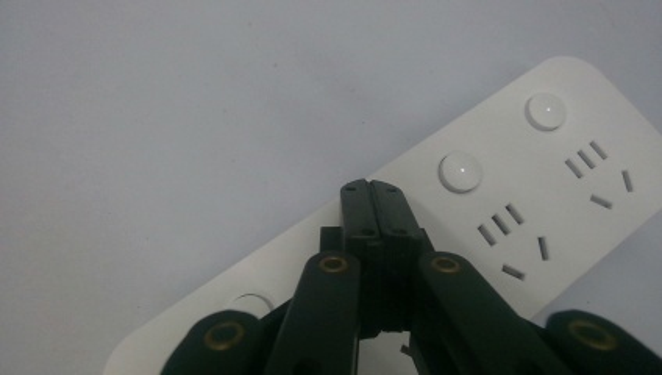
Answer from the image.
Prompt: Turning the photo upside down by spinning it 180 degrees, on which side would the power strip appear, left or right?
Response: left

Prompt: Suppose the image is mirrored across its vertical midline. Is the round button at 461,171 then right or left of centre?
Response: left

